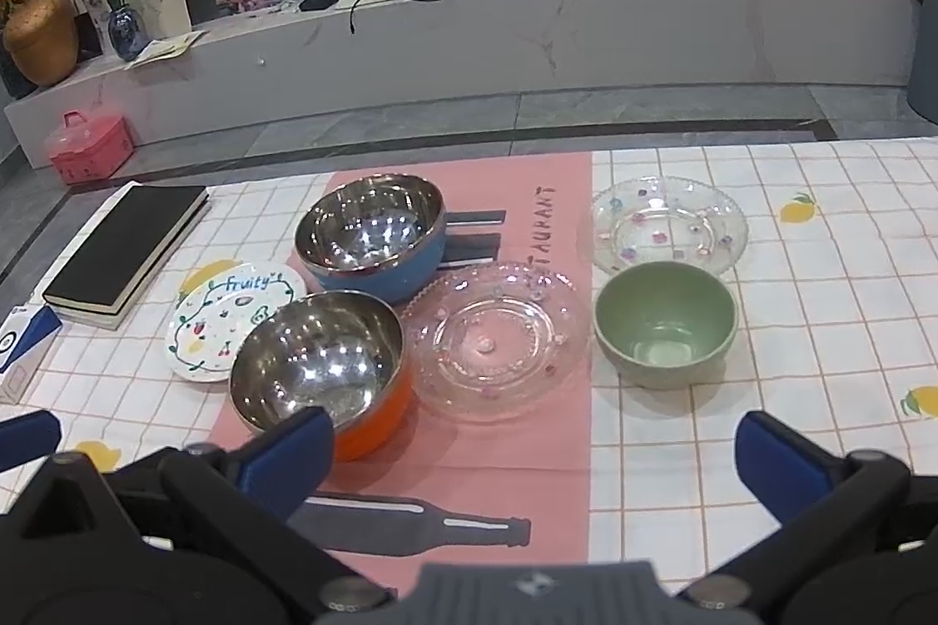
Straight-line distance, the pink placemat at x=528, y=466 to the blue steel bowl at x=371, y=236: 248 mm.
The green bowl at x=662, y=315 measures 97 mm across.
